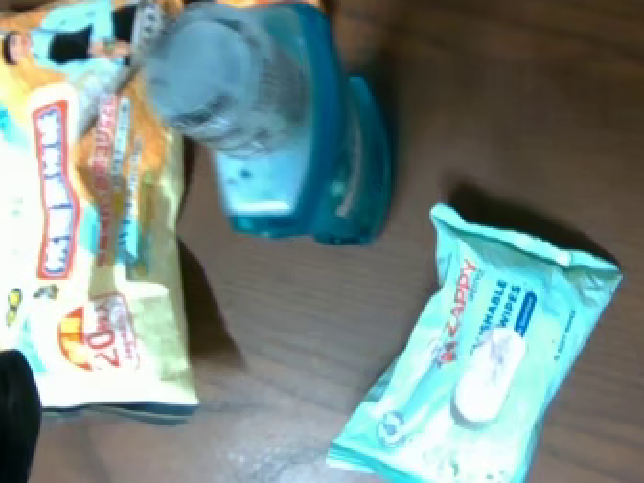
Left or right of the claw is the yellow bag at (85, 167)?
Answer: Left.
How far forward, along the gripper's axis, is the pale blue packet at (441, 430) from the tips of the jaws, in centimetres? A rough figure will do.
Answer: 11 centimetres.
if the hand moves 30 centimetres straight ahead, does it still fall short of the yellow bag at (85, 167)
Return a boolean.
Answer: False
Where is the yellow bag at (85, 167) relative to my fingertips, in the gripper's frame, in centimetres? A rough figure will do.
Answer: Left by 11 centimetres, down by 5 centimetres and forward by 18 centimetres.
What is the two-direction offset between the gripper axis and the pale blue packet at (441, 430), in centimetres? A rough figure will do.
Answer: Right by 5 centimetres and down by 13 centimetres.
